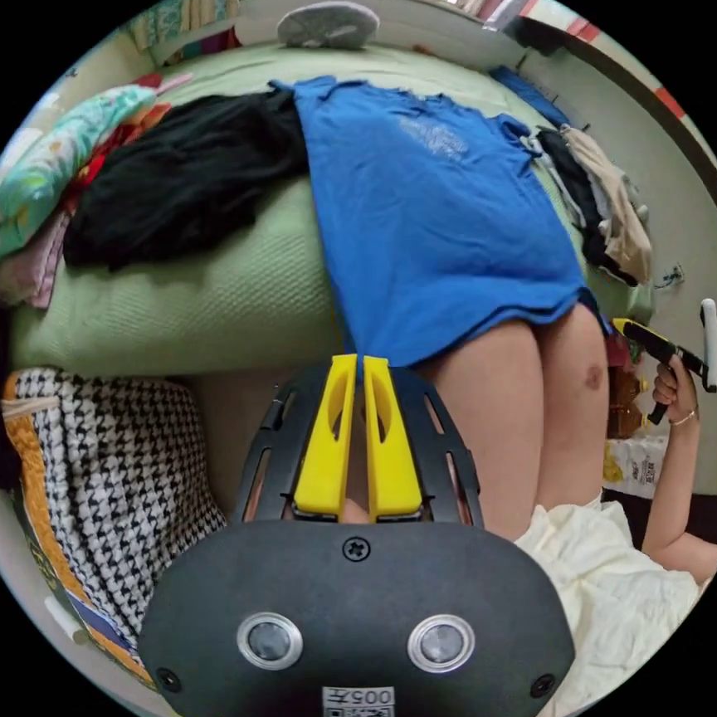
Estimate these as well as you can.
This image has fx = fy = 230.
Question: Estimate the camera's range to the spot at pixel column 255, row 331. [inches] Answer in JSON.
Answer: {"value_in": 10.8}

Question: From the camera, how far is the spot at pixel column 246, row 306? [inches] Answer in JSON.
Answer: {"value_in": 10.2}

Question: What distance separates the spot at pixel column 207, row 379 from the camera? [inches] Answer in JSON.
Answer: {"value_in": 26.3}

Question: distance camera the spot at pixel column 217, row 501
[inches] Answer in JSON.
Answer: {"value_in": 24.3}

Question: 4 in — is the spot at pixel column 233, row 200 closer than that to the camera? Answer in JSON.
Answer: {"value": false}

